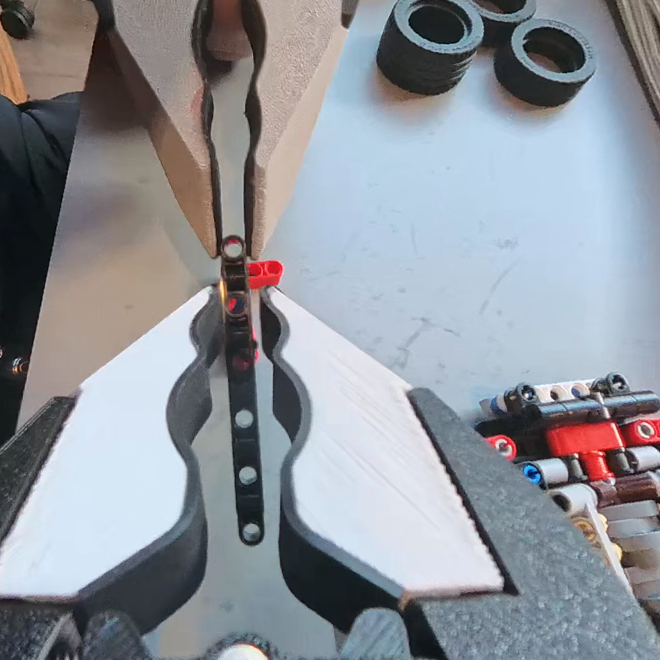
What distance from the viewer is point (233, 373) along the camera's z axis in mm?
137

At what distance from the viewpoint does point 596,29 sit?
0.307 m

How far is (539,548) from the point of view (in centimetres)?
7.4

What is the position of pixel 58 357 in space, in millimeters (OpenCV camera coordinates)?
(-97, 10, 168)

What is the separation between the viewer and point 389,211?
0.228m

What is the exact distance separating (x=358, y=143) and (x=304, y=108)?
10.2cm

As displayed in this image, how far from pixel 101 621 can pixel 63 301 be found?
149 millimetres

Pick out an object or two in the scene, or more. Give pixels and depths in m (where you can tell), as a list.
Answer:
- car (630, 495): 0.168 m
- table (430, 262): 0.222 m
- red beam (263, 272)

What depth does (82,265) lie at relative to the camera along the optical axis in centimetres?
18.4

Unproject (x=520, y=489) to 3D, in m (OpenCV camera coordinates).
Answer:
(0.027, 0.024, 0.082)

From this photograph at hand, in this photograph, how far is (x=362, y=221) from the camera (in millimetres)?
222

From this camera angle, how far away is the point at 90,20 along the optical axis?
1132 millimetres

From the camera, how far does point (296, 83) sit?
13.8 cm
